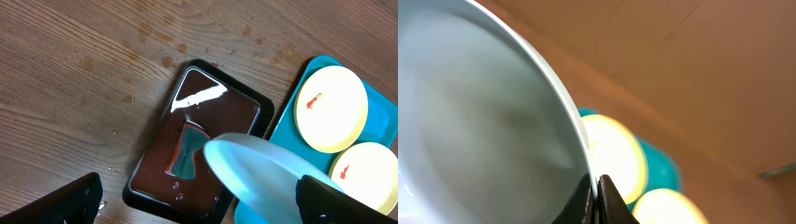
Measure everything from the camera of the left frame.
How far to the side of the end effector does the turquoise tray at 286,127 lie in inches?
right 7.1
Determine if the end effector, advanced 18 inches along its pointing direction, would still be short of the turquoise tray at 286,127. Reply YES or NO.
NO
